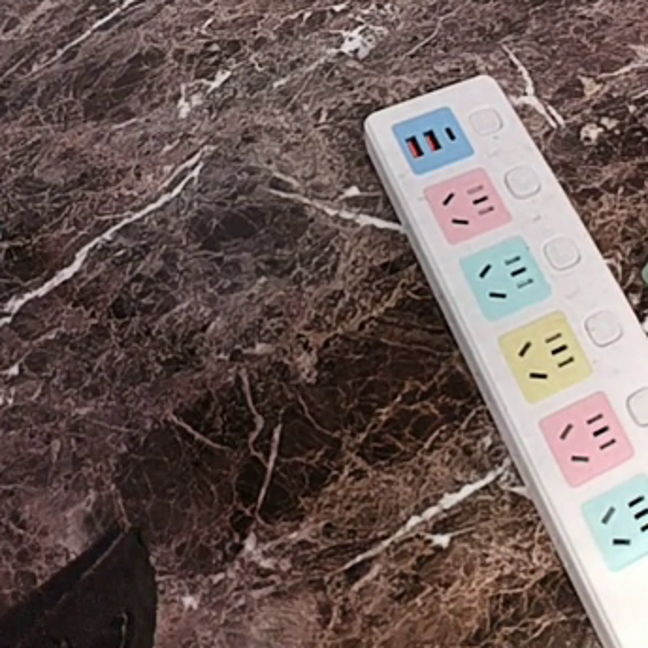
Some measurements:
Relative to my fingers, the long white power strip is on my right.
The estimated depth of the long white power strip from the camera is 28.7 centimeters.
